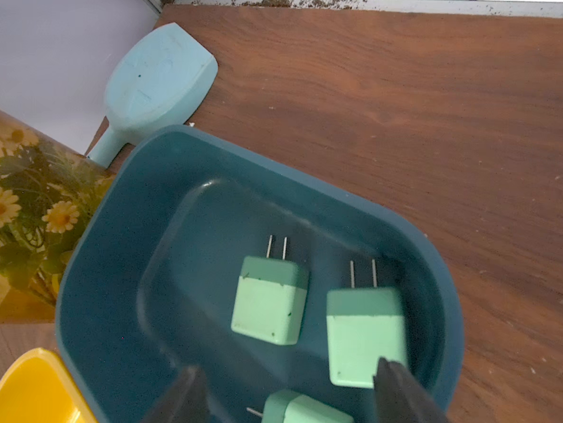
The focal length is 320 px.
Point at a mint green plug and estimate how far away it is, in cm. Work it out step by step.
Location: (365, 316)
Edges: (327, 326), (405, 323)
Size in pixels = sqrt((405 - 327)**2 + (326 - 323)**2) = 78 px
Physical size ~ 4.2 cm
Distance = focal length * physical size / size in pixels = 320 * 4.2 / 78 = 17.2 cm
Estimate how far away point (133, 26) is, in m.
0.440
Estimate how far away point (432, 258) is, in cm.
13.6
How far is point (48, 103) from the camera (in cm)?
39.2
